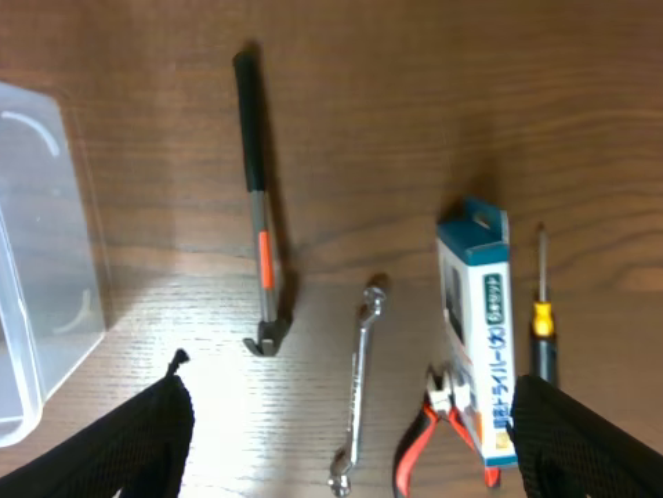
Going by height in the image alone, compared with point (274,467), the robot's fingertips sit higher.
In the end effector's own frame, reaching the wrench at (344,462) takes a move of 0.004 meters left, 0.217 meters down and 0.168 meters forward.
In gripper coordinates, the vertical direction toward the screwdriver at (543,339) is down.
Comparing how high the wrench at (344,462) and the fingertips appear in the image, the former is lower.
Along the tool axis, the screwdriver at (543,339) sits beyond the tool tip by 0.189 meters.
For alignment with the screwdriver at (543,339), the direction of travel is right.
